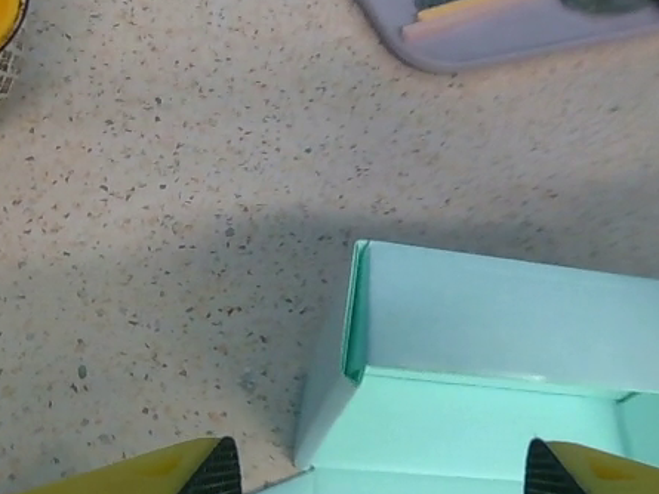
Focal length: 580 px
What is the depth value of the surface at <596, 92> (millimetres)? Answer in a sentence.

The camera sees the surface at <596, 92> at a depth of 360 mm.

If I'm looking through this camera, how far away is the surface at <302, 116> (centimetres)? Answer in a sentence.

Looking through the camera, the surface at <302, 116> is about 31.2 cm away.

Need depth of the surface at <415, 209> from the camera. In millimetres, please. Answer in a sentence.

In camera coordinates, the surface at <415, 209> has a depth of 295 mm.

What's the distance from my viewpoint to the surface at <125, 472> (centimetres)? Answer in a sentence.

The surface at <125, 472> is at a depth of 7.8 cm.

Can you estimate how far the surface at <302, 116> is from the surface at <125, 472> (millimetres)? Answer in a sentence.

The direct distance between the surface at <125, 472> and the surface at <302, 116> works out to 255 mm.

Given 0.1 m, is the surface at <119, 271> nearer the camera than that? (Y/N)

N

